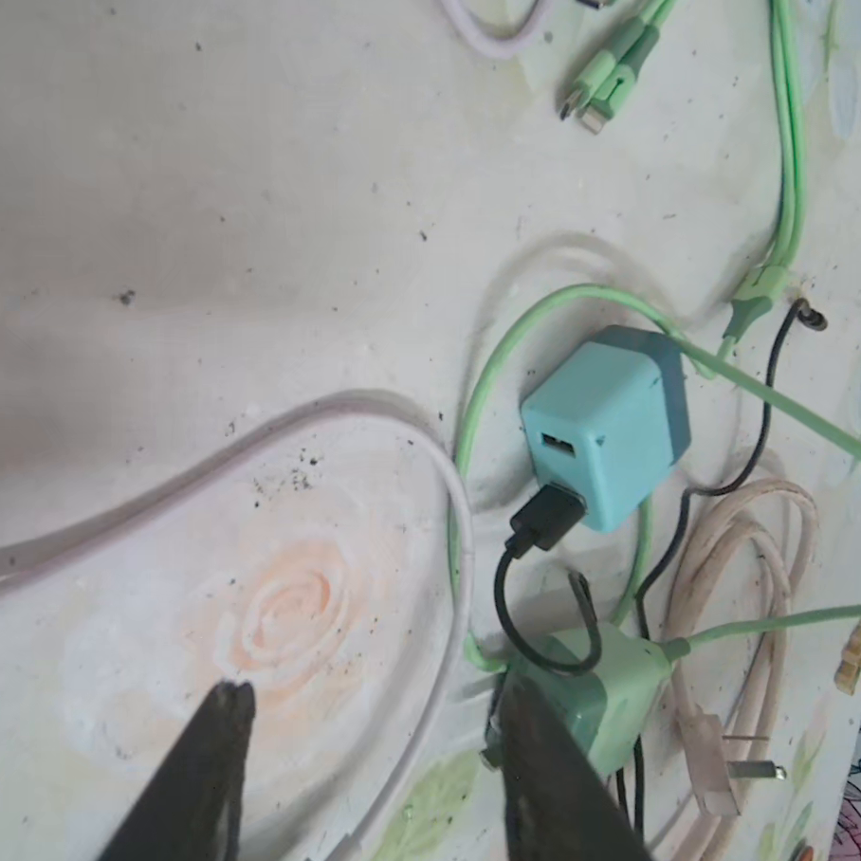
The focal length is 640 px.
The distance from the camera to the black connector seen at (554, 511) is 182 mm.
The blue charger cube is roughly 52 mm across.
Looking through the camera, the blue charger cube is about 172 mm away.
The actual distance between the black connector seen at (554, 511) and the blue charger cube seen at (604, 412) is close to 31 mm.
